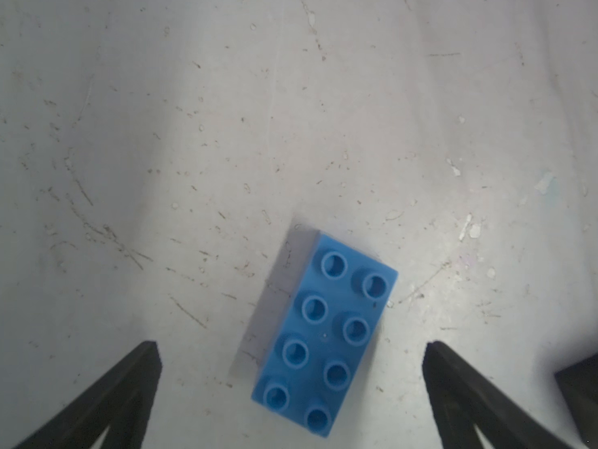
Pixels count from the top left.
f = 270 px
From this photo, how wide is the light-blue brick (cm)?

Something like 3.3 cm.

If you measured the light-blue brick with a tape, what would you get along its longest side (cm)?

Somewhere around 6.4 cm.

